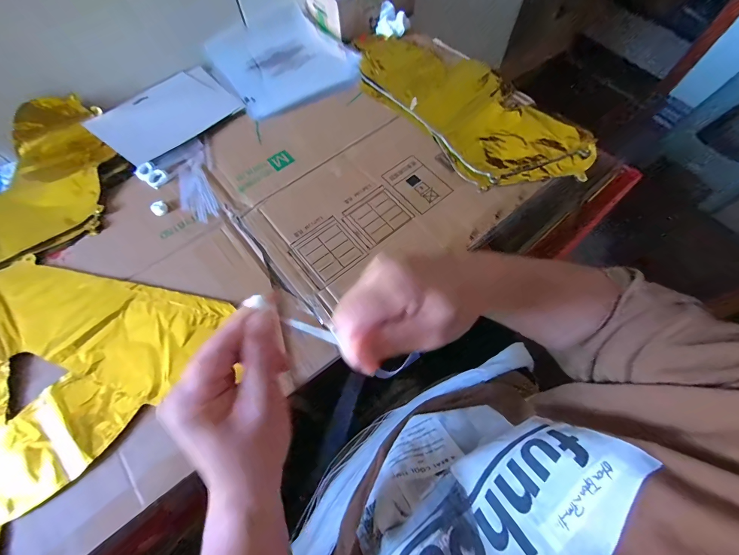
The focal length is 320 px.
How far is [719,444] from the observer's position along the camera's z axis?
0.171 meters

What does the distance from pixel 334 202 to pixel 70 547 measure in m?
0.484

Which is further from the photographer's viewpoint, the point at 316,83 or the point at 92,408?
the point at 316,83

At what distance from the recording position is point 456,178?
0.475m

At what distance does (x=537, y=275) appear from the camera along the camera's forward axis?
284 millimetres

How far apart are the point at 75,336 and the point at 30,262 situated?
14.3 cm

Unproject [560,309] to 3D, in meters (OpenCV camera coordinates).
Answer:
(0.168, 0.029, 0.278)

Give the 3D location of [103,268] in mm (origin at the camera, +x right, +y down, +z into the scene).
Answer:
(-355, -12, 420)

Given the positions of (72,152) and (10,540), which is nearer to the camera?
(10,540)

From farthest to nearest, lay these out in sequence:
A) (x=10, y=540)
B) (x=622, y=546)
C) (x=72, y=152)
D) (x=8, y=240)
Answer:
(x=72, y=152)
(x=8, y=240)
(x=10, y=540)
(x=622, y=546)

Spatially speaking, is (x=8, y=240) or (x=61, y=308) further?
(x=8, y=240)

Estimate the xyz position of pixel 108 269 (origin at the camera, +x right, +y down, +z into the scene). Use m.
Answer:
(-0.346, -0.011, 0.419)

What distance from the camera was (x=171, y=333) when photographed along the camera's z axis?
0.374 m

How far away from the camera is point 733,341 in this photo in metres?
0.201

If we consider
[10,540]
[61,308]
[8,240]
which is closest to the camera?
[10,540]

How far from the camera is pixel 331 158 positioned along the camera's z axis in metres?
0.501

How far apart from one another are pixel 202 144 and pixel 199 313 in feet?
0.953

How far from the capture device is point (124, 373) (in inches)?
14.08

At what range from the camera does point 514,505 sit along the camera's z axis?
211 mm

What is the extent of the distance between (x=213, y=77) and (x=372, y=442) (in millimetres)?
686

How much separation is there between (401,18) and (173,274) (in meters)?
0.626

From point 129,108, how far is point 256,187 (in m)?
0.298

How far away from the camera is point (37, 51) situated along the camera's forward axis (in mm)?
495
